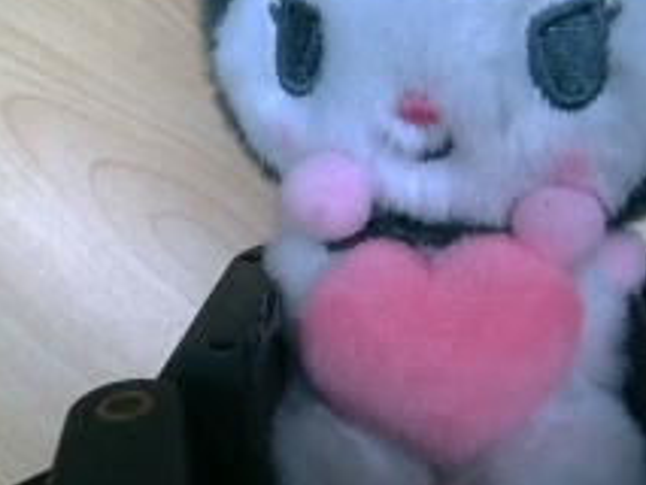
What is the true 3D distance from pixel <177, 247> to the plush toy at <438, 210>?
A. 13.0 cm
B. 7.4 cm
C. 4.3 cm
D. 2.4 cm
A
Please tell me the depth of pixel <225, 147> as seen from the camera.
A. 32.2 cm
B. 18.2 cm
B
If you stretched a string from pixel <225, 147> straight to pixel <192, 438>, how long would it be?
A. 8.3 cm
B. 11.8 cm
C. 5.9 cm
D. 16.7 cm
B
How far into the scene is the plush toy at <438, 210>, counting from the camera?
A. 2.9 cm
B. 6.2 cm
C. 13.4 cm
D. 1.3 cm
B
